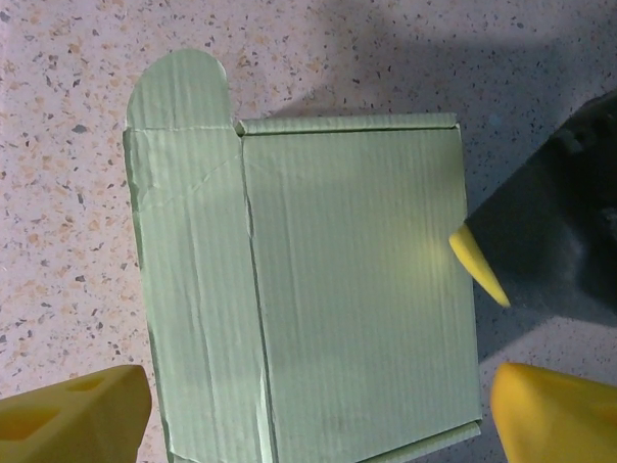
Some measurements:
Operator: Estimate the depth separation of the point at [65, 375] relative to the point at [181, 415].
Robot: approx. 0.024 metres
Operator: How far away from the viewer does the point at [116, 35] sit?
Robot: approx. 0.171 metres
Operator: How far is the point at [343, 304] from me, looking through this camera?
Robot: approx. 0.164 metres
Operator: Which object has the greater depth, the point at [369, 425] or the point at [576, 120]?
Robot: the point at [369, 425]
Operator: What's the distance from my viewpoint to the point at [571, 336]?
Robot: approx. 0.270 metres
